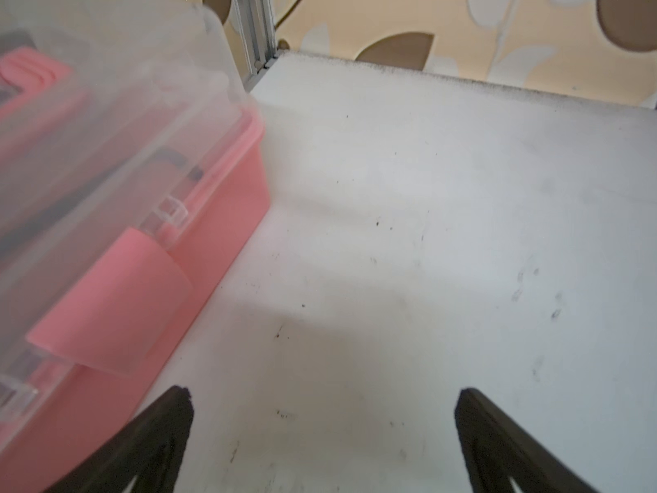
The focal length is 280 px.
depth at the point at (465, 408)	4 in
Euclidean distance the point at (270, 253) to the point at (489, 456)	7 in
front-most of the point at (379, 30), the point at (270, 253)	the point at (270, 253)
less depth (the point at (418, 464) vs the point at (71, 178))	the point at (71, 178)
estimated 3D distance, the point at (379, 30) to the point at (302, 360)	15 in
